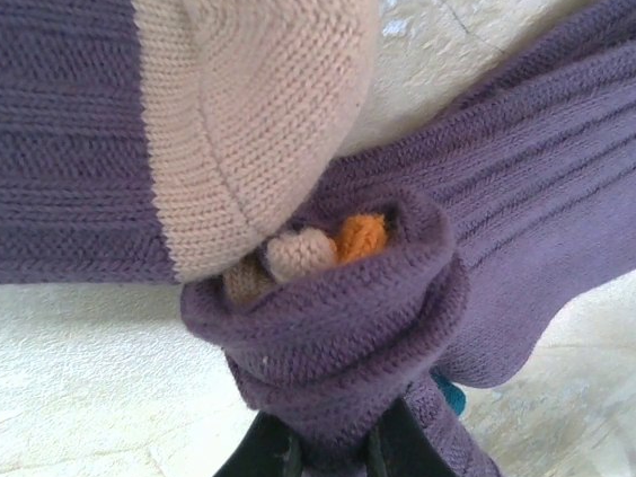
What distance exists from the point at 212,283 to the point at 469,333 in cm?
7.7

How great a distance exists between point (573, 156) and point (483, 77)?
0.030 meters

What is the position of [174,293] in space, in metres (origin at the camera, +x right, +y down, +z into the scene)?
(-0.030, 0.012, 0.094)

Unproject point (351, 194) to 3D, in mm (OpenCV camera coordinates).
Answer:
(7, -9, 87)

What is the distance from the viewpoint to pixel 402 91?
0.088 m

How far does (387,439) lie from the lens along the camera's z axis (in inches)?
2.35

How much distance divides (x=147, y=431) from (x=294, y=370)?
68mm

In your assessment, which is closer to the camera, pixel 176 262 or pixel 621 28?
pixel 176 262

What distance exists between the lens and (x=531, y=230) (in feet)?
0.361

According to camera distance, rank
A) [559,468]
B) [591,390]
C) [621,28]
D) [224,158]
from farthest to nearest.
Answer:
[559,468] > [591,390] > [621,28] > [224,158]

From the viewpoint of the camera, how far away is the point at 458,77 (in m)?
0.090

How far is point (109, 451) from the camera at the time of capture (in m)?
0.110

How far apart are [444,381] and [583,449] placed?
0.467 feet

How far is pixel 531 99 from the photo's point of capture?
0.296ft

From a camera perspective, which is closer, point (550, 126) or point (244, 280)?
point (244, 280)

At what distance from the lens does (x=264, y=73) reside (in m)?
0.054

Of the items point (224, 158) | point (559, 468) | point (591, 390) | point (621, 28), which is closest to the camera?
point (224, 158)

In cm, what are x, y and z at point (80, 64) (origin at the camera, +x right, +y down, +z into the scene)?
(-3.1, -2.3, 5.8)

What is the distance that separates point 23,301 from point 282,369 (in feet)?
0.179

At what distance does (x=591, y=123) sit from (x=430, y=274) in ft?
0.209

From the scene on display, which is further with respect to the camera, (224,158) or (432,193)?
(432,193)

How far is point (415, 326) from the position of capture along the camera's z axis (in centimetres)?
6.8

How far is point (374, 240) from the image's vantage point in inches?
2.72
